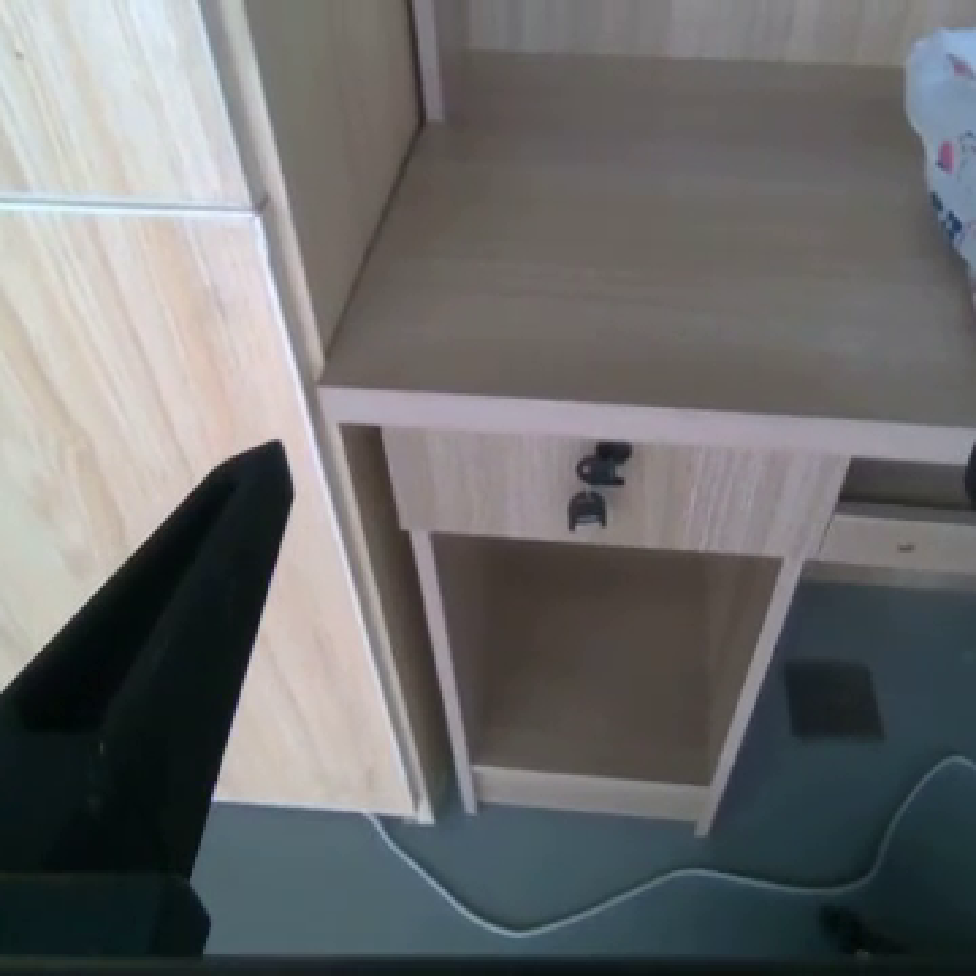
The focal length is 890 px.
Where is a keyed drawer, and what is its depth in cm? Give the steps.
Position in the image: (708, 500)
Opposite edges: (394, 480), (832, 507)
Span in the image = √((832 - 394)² + (507 - 480)²) = 439 px
Actual span ≈ 28.1 cm
Distance = focal length · actual span / span in the image = 890 · 28.1 / 439 = 57.0 cm
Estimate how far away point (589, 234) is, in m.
0.60
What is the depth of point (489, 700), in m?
1.01
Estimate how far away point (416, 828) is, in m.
1.04
